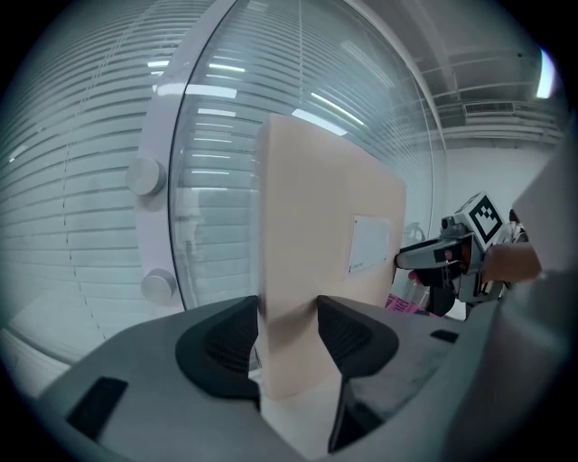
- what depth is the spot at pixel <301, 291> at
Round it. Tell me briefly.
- The camera sees the spot at pixel <301, 291> at a depth of 10 cm.
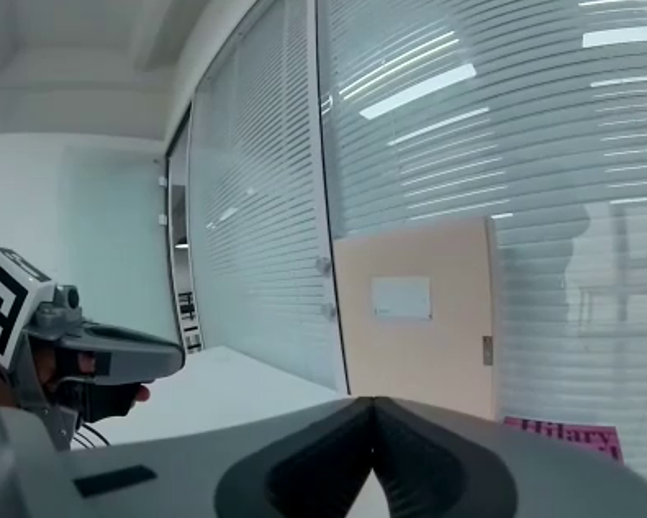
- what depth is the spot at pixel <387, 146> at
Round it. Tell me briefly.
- The camera sees the spot at pixel <387, 146> at a depth of 43 cm.
